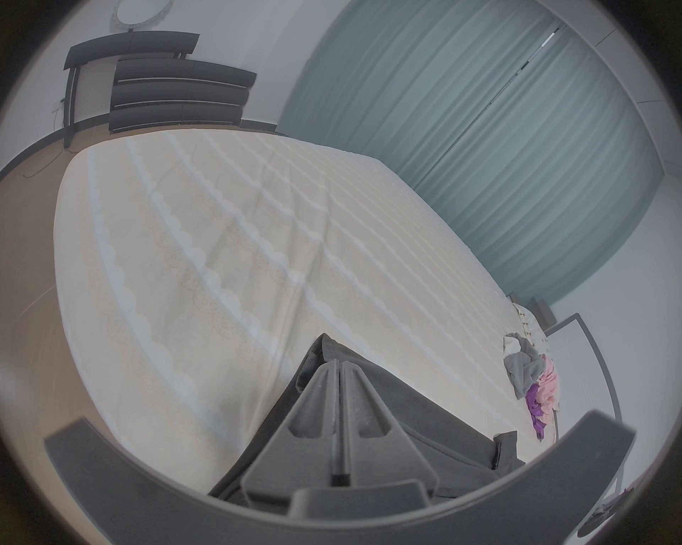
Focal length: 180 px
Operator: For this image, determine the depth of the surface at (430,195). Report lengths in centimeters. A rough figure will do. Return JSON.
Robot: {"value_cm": 133}
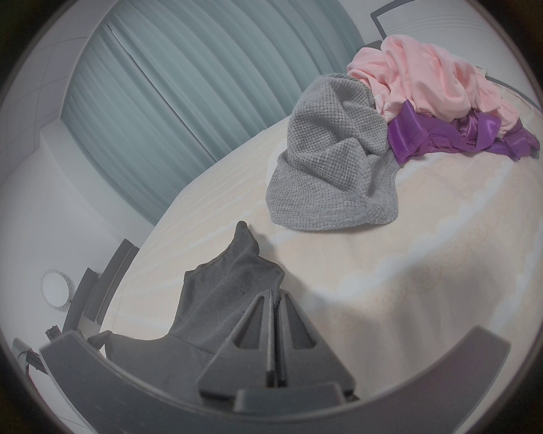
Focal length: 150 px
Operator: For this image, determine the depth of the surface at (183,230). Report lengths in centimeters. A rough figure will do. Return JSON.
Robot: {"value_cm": 37}
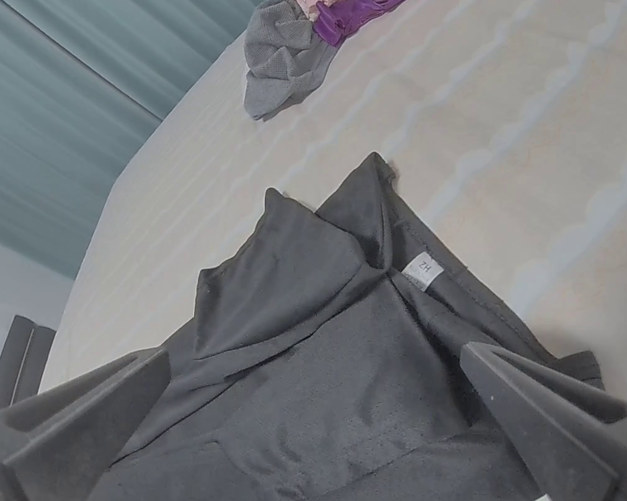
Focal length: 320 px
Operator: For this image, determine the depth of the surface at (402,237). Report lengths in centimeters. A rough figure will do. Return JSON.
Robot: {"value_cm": 20}
